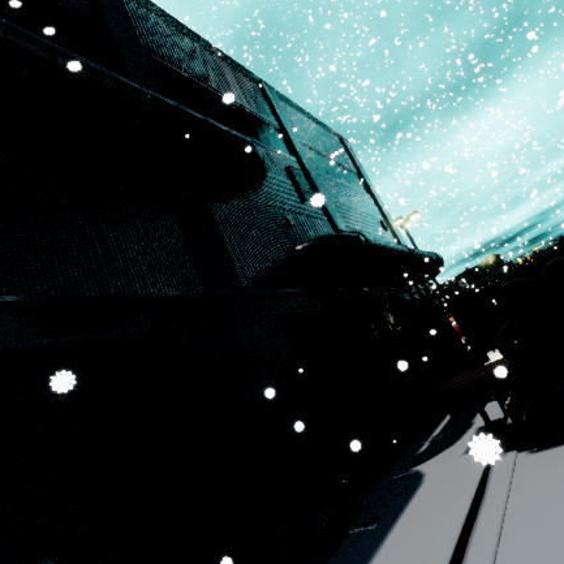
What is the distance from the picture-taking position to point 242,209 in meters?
11.0

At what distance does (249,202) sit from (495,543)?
29.7 ft

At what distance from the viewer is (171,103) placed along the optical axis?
333 inches

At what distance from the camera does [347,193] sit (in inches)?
775

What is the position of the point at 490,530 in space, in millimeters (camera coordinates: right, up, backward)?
(2883, -3425, -5793)

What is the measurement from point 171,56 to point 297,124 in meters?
7.89

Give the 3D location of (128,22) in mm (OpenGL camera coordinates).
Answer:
(-4042, 6846, -10892)

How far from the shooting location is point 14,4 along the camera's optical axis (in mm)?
5093

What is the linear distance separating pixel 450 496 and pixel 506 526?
4.19 feet

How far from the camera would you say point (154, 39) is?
39.6ft

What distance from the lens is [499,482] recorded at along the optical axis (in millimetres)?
7260

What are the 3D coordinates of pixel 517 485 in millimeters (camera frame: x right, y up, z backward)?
(3955, -3389, -7007)

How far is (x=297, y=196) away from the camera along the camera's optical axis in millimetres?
14571

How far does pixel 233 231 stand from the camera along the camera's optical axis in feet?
33.2

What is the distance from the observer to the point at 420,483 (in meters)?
8.48

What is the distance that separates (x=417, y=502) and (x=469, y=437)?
135 inches
